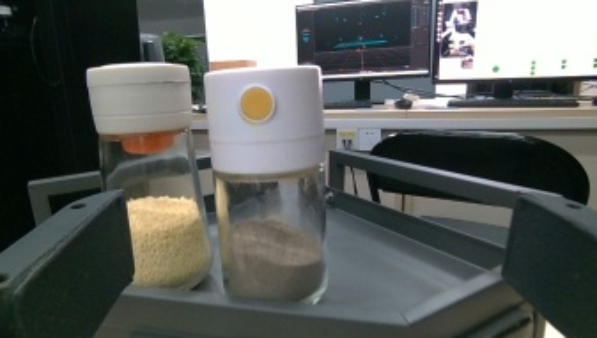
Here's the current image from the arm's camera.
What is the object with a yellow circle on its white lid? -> It is a clear glass jar, like a seasoning shaker, partly filled with a greyish-brown powder.
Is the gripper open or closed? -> It is open.
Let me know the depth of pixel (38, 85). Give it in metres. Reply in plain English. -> Its depth is about 1.42 meters.
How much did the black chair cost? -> The photo can't show what the chair cost, so I can't tell.
